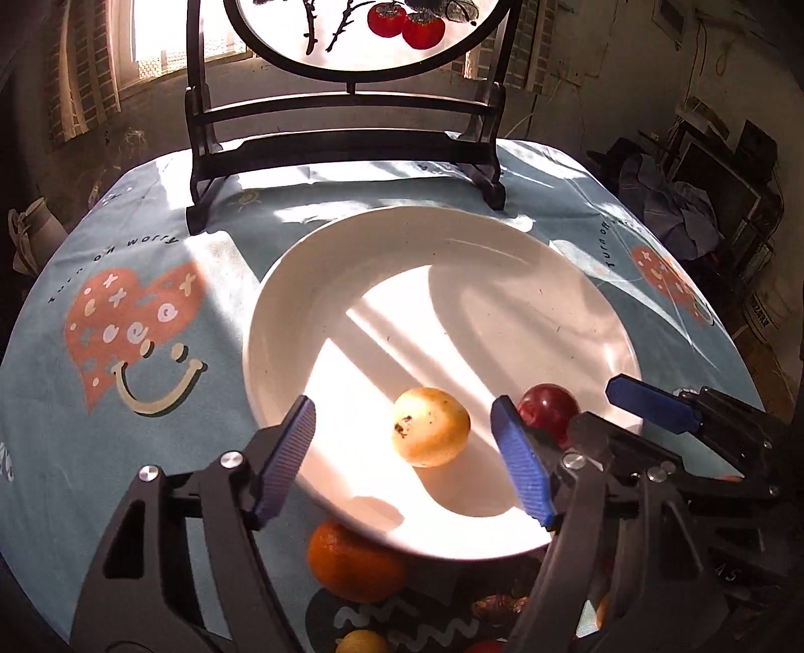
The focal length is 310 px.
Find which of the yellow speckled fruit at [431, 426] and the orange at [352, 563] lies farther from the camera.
The yellow speckled fruit is further.
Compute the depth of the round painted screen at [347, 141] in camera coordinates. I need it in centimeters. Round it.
31 cm, roughly.
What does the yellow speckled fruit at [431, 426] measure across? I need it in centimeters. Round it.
3 cm, roughly.
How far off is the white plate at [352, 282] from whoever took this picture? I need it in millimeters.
Its depth is about 220 mm.
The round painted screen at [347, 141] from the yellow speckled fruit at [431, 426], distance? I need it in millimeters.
~319 mm
